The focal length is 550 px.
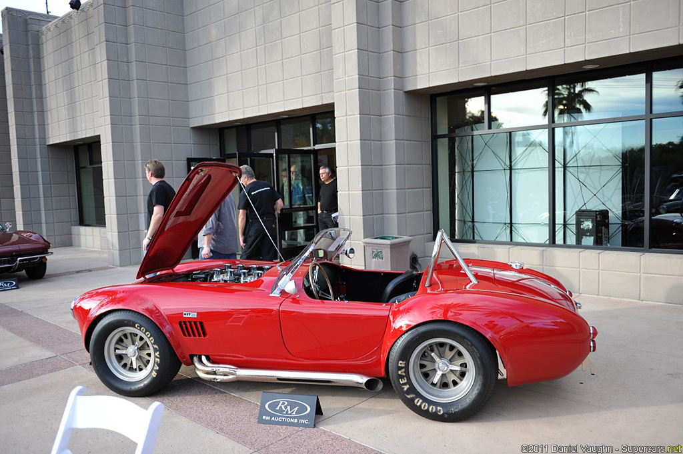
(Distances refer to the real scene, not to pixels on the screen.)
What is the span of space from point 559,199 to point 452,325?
512 cm

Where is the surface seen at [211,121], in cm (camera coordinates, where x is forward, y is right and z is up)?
(1183, -279, 228)

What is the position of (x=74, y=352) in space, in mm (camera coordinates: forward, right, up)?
(5484, -2667, -1252)

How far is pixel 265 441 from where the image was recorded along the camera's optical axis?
344 cm

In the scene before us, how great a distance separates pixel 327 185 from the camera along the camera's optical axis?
9.65 m

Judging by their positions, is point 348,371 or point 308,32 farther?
point 308,32

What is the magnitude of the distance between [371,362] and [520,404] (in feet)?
3.60

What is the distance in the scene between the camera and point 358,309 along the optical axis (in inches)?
148

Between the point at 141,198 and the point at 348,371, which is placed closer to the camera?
the point at 348,371

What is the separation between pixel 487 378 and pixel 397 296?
1.06 meters

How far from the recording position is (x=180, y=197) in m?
4.37

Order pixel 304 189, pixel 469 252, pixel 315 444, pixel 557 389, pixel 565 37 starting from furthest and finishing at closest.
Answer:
pixel 304 189 > pixel 469 252 > pixel 565 37 > pixel 557 389 > pixel 315 444

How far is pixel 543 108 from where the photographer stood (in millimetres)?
7949

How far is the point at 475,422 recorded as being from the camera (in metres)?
3.57

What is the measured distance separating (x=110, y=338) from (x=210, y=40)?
8818 millimetres

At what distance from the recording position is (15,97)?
15.5 metres

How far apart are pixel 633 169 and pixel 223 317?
19.3 ft

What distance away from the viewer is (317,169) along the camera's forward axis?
1082 cm

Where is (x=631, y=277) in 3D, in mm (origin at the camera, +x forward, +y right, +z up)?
(6891, 3644, -636)

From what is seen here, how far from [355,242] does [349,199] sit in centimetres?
69

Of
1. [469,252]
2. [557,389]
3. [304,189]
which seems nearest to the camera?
[557,389]

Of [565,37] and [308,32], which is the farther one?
[308,32]

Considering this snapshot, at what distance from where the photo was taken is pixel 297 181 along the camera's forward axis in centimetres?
1058
